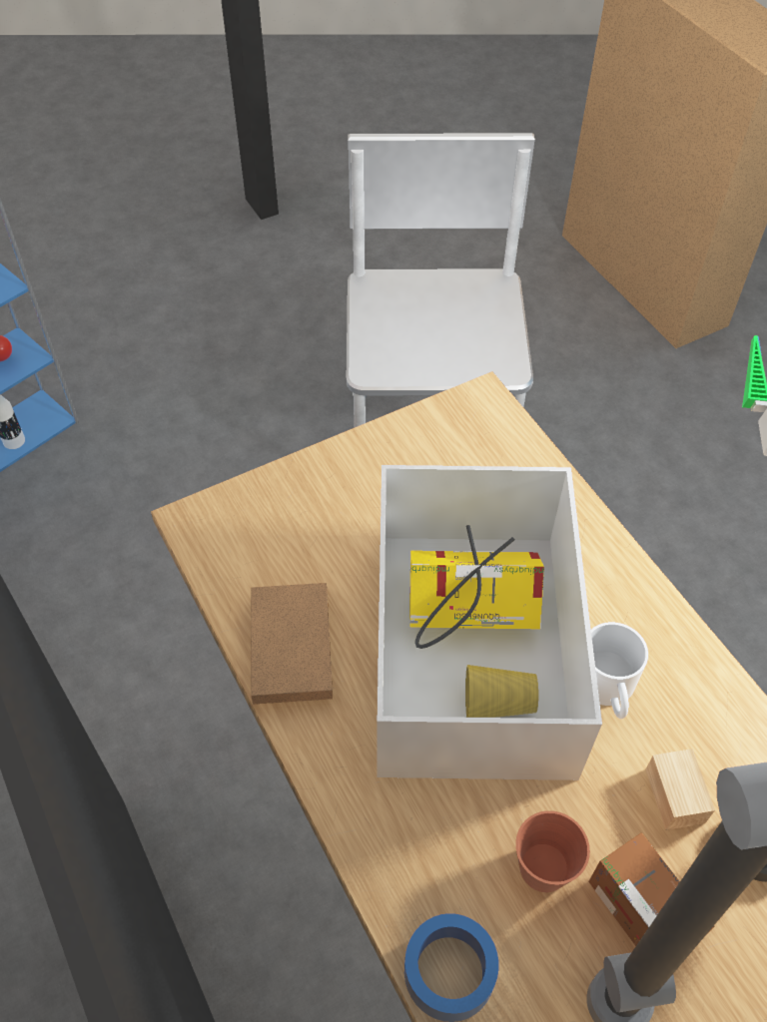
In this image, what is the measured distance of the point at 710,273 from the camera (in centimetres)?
290.0

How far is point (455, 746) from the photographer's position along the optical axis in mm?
1244

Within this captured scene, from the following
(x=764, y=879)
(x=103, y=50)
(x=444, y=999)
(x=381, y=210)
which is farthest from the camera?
(x=103, y=50)

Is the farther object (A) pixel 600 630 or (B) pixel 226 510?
(B) pixel 226 510

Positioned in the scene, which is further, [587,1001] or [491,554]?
[491,554]

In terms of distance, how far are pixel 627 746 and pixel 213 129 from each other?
10.194 ft

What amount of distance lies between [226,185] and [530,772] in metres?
2.798

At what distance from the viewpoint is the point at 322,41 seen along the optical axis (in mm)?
4130

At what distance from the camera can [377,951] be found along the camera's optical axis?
1214mm

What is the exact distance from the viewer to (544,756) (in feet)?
4.149

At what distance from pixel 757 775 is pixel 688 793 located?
61.7 cm

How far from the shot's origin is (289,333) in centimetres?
314.3

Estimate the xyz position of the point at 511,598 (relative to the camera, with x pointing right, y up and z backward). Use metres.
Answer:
(0.174, -0.119, -1.399)

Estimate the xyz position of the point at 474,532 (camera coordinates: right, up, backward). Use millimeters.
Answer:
(136, -32, -1531)

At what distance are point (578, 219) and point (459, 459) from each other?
192.9cm

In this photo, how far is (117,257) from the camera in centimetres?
334.6

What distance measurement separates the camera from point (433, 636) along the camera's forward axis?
144.7cm
